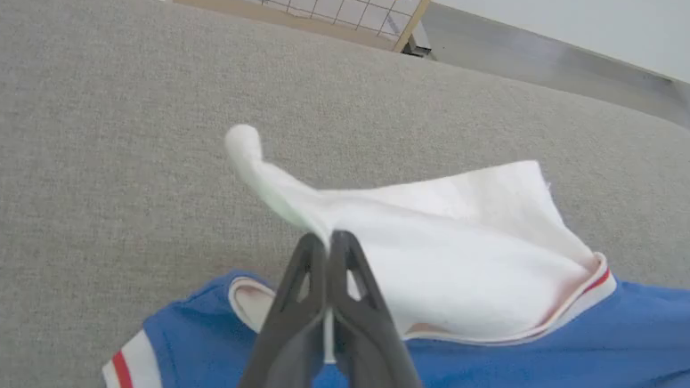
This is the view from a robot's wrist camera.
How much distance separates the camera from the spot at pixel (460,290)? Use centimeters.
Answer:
14.7
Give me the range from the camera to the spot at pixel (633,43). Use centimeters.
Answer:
128.4
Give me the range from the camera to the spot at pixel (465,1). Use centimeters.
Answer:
110.4
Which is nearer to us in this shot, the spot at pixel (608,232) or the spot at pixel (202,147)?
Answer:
spot at pixel (202,147)
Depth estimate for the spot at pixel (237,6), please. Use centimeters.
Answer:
83.1
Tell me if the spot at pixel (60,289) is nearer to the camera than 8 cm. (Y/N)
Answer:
N
